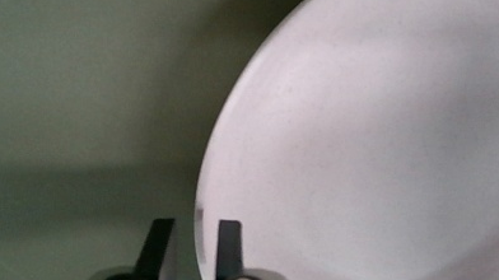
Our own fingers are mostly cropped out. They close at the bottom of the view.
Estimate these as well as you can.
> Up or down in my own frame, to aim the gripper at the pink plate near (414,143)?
Up
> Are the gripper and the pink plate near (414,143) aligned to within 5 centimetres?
No
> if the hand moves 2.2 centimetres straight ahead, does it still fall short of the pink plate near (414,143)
Yes
